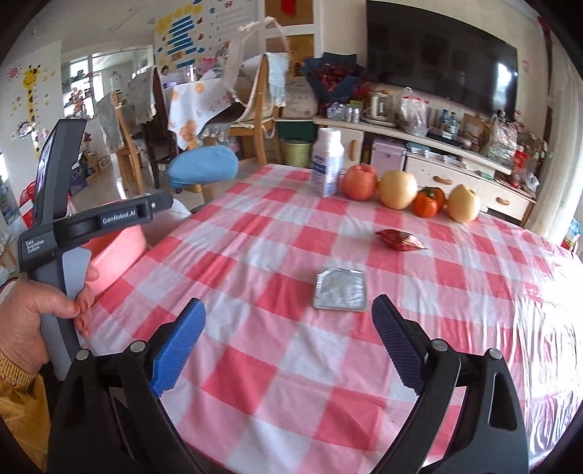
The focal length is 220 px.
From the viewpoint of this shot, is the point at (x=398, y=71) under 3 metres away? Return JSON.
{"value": true}

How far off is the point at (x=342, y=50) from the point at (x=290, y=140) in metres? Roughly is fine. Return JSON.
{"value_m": 0.85}

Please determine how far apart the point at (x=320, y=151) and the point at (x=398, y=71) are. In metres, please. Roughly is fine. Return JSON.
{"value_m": 1.39}

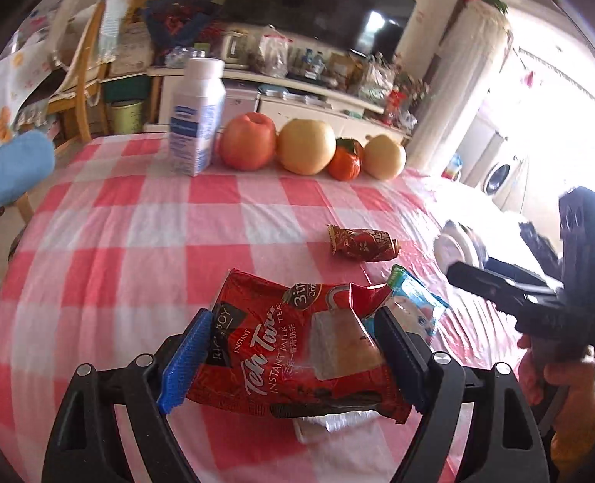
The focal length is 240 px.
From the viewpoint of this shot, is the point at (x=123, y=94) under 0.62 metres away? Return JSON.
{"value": false}

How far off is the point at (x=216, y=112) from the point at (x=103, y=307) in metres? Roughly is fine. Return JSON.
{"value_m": 0.22}

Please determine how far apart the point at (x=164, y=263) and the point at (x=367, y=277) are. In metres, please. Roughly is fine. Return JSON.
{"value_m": 0.18}

